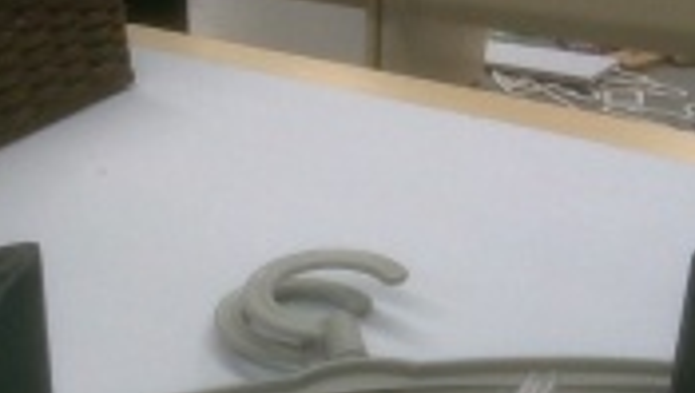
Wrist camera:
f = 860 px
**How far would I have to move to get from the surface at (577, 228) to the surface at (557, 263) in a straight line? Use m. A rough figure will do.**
0.03 meters

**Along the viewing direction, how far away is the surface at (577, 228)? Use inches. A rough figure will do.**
16 inches

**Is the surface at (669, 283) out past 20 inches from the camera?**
no

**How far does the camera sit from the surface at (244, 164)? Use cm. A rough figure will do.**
47 centimeters

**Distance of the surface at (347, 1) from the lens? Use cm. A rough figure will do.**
200 centimeters

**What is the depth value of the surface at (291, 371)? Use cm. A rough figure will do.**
32 centimeters

